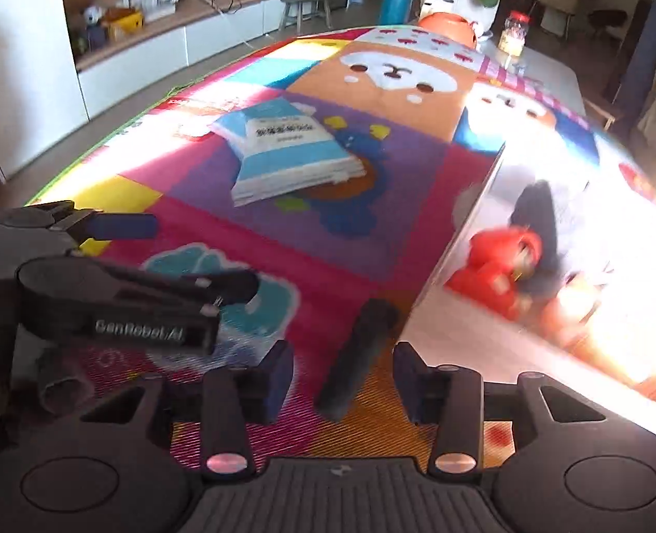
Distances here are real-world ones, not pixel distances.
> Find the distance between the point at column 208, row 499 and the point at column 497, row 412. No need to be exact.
roughly 7cm
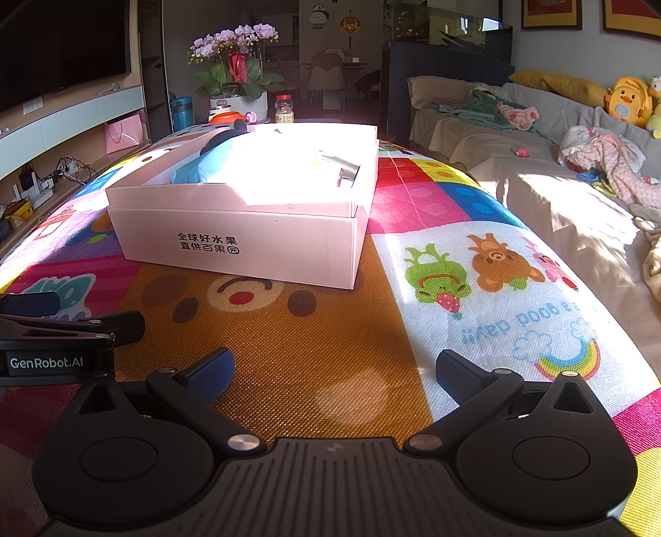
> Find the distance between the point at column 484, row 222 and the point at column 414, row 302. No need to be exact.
roughly 13cm
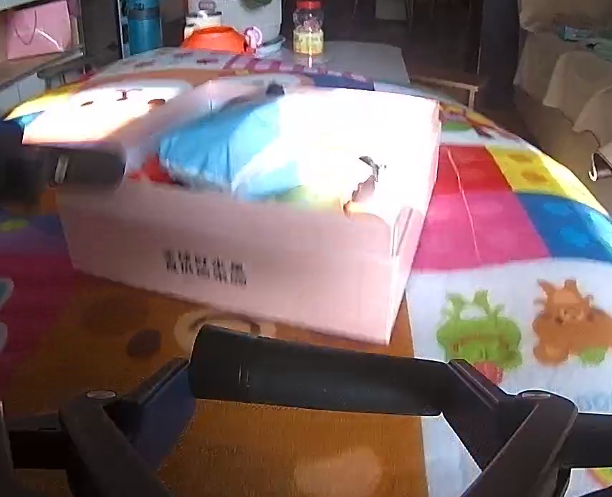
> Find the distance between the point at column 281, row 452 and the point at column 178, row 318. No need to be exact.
roughly 10cm
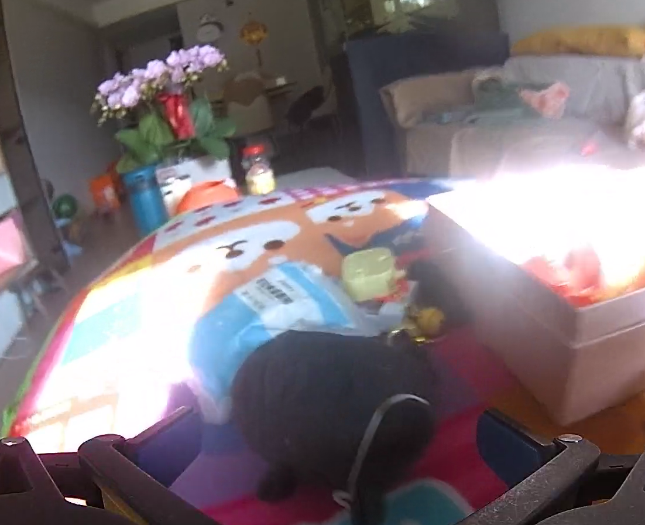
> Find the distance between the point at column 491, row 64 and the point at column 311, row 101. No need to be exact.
roughly 224cm
